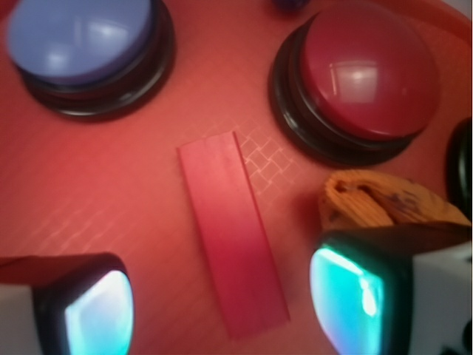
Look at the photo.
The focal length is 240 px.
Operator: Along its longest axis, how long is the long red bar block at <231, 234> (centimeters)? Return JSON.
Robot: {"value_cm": 9}
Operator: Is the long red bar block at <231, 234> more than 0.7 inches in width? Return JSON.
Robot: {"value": true}
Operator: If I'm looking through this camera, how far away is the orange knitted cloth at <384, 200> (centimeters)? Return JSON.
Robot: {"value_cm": 9}
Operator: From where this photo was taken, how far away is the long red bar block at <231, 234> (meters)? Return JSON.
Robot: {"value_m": 0.11}
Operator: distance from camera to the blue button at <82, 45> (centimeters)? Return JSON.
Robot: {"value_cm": 10}
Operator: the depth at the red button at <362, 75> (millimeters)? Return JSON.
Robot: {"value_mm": 104}
